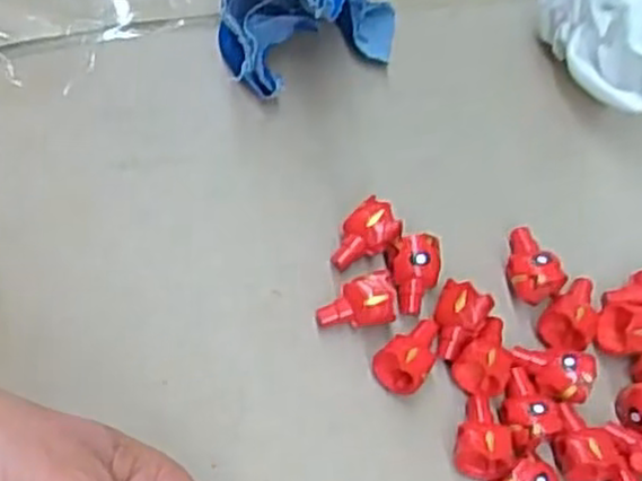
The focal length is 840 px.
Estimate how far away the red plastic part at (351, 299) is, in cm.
27.1
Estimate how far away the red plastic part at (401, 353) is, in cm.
26.7
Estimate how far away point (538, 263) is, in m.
0.272
